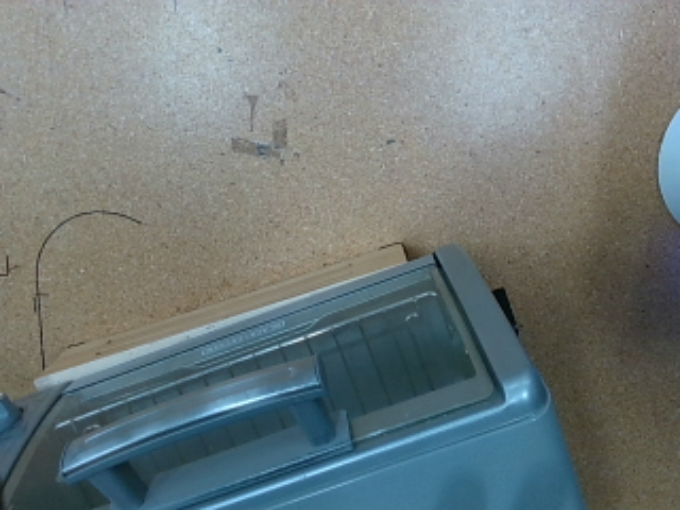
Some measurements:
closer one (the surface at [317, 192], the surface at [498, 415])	the surface at [498, 415]
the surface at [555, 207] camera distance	21.1 inches
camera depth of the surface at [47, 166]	20.8 inches
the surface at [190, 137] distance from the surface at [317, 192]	4.4 inches
